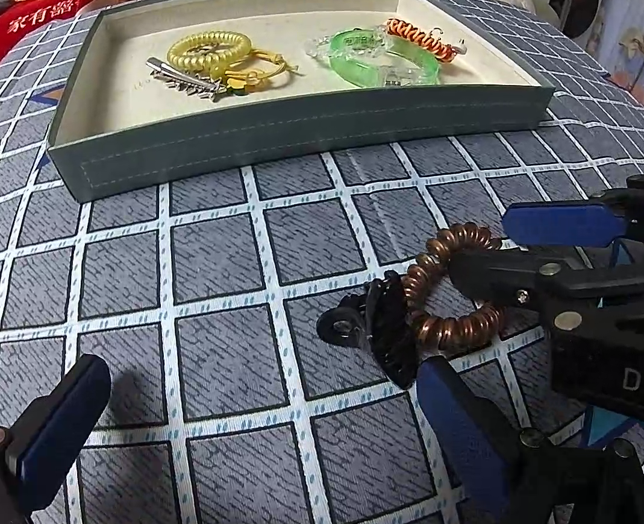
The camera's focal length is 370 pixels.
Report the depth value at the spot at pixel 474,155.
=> around 19.1 centimetres
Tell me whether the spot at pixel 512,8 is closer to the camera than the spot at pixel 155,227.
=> no
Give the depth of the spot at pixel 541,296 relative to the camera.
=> around 9.4 centimetres
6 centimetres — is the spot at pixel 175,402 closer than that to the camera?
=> no
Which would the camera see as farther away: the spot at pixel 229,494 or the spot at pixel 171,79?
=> the spot at pixel 171,79
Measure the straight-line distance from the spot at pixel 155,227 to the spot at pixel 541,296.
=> around 14.5 centimetres
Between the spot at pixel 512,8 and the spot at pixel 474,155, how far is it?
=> around 47.9 centimetres
